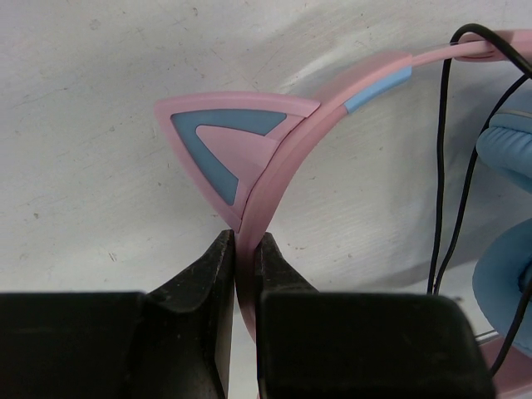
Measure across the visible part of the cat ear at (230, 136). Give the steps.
True size ≈ 3.7 cm
Endpoints: (170, 98), (268, 161)
Size in the image = √((268 − 170)² + (161 − 98)²) = 117 px
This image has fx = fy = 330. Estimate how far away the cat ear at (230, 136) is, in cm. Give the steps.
Depth = focal length × true size ÷ size in the image = 330 × 3.7 ÷ 117 = 10.4 cm
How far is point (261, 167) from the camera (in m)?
0.111
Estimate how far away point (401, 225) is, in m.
0.200
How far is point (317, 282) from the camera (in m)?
0.218
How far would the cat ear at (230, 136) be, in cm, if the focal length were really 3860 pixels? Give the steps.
Depth = focal length × true size ÷ size in the image = 3860 × 3.7 ÷ 117 = 122.1 cm
